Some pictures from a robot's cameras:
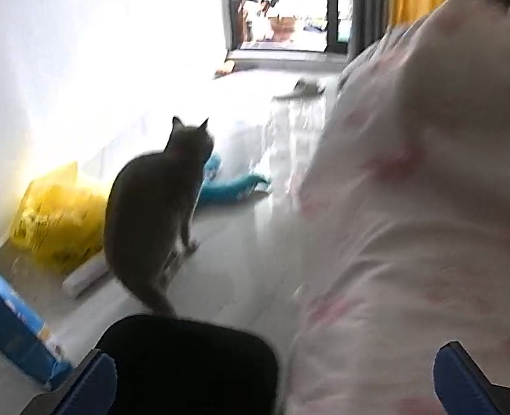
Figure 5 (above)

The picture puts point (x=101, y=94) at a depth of 125.5cm.
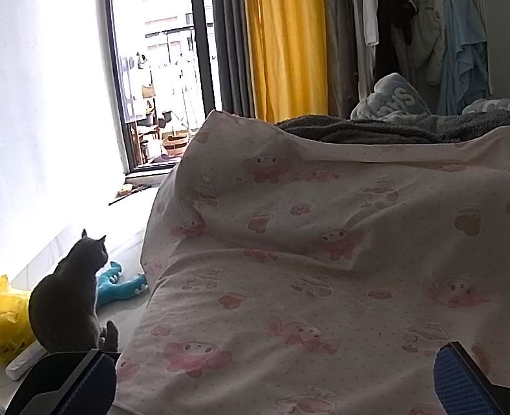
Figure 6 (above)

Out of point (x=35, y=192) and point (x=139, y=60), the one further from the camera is point (x=139, y=60).
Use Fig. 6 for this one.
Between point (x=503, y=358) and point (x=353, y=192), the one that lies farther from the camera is point (x=353, y=192).
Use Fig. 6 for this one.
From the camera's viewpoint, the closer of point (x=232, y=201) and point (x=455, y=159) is point (x=455, y=159).
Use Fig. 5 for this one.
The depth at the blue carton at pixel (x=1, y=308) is 54.2cm.
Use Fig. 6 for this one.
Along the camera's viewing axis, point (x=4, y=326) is 97.4cm out.
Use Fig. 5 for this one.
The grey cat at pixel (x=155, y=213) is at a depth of 81.1cm.
